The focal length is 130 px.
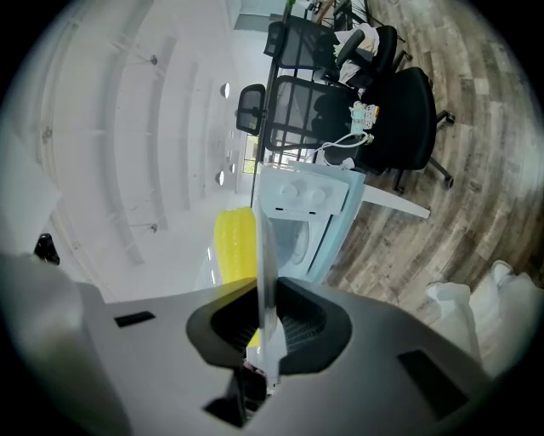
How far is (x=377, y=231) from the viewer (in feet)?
2.947

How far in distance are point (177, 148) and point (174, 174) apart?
31.87 inches

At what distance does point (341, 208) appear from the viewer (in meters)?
0.358

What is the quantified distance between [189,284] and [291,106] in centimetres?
362.6

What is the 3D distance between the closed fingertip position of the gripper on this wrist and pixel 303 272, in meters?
0.451

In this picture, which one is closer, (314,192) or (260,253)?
(260,253)

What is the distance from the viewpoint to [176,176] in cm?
347.6

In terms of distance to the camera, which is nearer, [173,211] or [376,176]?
[376,176]

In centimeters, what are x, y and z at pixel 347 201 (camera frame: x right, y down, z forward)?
(21.8, -4.3, 34.0)

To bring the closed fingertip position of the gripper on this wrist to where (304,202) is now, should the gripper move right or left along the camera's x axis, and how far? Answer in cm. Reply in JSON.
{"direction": "right", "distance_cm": 9.1}

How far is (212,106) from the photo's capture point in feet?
13.218

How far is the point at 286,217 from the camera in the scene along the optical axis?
14.54 inches

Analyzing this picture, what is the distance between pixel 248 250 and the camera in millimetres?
110

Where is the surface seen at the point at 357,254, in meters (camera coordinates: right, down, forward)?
(0.827, 0.369, 1.085)

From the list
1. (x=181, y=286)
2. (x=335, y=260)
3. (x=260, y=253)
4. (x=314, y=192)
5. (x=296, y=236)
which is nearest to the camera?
(x=260, y=253)

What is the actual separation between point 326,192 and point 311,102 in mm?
723

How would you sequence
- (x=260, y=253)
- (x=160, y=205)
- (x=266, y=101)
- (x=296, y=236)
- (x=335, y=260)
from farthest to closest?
(x=160, y=205), (x=335, y=260), (x=266, y=101), (x=296, y=236), (x=260, y=253)

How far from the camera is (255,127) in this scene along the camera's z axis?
0.737 meters

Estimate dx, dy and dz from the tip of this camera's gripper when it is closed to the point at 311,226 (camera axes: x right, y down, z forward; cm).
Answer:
(14.5, -1.6, 33.1)

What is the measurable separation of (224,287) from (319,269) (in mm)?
463

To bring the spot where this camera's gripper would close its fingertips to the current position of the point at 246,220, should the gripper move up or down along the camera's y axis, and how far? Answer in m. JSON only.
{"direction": "up", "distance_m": 0.049}

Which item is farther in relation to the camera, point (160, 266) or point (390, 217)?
point (160, 266)

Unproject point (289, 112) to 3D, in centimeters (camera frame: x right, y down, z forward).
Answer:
(10.9, -66.1, 68.5)

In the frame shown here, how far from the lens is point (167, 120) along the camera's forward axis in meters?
2.414

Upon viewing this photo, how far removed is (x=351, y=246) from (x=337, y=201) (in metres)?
1.120

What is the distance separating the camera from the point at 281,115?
0.702m

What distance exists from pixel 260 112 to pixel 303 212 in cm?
78.4
